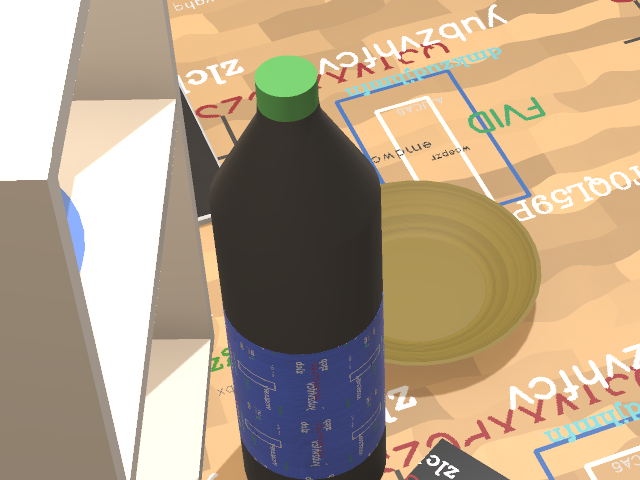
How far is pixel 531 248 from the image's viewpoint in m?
1.069

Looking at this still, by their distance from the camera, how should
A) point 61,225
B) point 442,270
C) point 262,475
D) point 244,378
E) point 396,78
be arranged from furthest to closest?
point 396,78
point 442,270
point 262,475
point 244,378
point 61,225

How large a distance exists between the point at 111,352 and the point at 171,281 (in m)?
0.235

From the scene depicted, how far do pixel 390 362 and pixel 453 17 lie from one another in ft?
1.219

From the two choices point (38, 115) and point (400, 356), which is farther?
point (400, 356)

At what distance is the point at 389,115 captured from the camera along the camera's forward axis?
119.9 cm

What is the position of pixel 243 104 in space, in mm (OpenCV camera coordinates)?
(-58, -102, 1214)

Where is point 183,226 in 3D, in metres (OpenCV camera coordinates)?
(-0.082, -0.008, 0.964)

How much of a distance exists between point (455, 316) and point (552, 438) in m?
0.111

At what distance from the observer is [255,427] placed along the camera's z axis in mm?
915

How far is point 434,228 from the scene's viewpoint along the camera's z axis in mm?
1108

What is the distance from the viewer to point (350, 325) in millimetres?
844

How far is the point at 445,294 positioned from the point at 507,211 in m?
0.074

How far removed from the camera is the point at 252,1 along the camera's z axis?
1.298 meters

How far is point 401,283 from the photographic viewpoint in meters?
1.079

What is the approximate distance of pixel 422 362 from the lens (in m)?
1.007

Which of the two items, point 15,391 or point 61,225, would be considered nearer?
point 61,225

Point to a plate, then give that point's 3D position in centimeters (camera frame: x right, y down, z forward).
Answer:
[451, 272], at (8.9, 2.2, 108.4)
